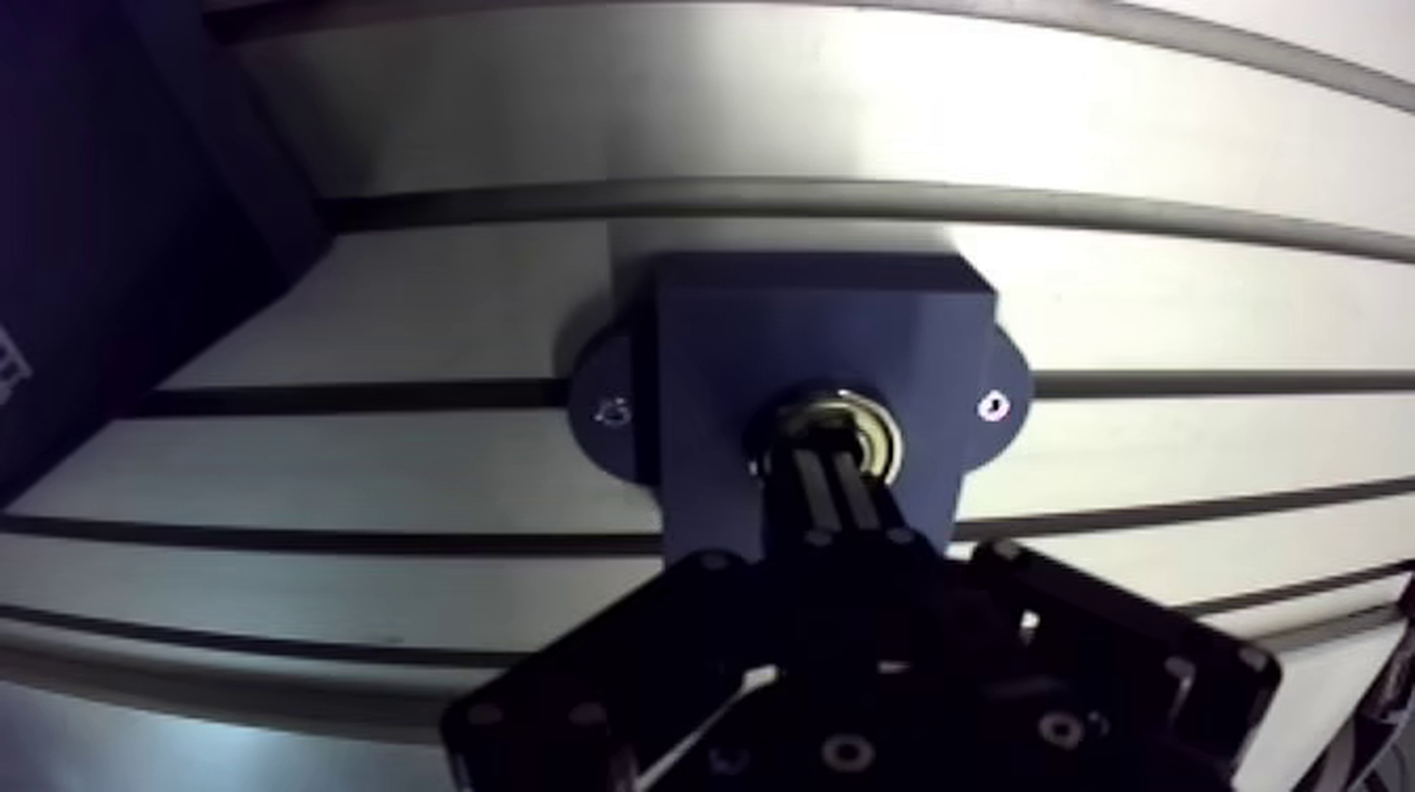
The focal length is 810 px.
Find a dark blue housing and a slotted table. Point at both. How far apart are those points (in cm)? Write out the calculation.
Dark blue housing: pixel (824, 340), depth ~ 17.1 cm
Slotted table: pixel (1182, 253), depth ~ 18.6 cm
Gap across the image ~ 11.0 cm
Depth gap = 18.6 - 17.1 = 1.5 cm
Total distance = sqrt(gap across the image**2 + depth gap**2) = sqrt(11.0**2 + 1.5**2) = 11.1 cm
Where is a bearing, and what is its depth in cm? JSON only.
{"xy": [868, 428], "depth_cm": 17.5}
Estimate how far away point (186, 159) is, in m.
0.16
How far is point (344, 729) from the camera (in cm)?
25.7
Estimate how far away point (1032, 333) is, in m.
0.20
